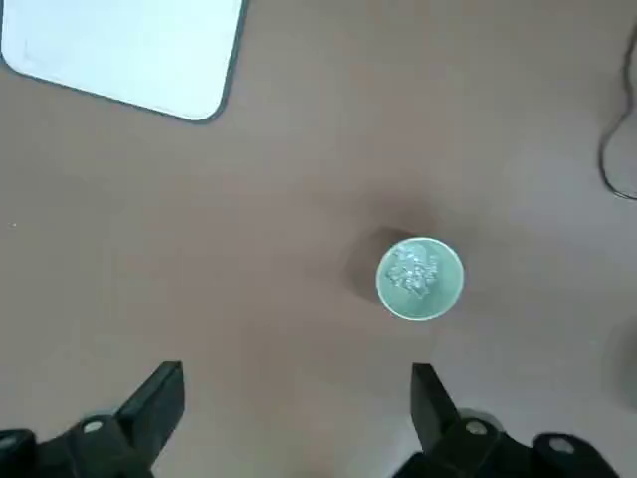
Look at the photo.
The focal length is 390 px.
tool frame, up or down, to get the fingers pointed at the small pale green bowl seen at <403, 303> You'd move down.
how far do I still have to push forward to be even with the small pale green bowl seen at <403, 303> Something like 0.410 metres.
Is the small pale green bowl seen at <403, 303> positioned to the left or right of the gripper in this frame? Pretty sure it's right.
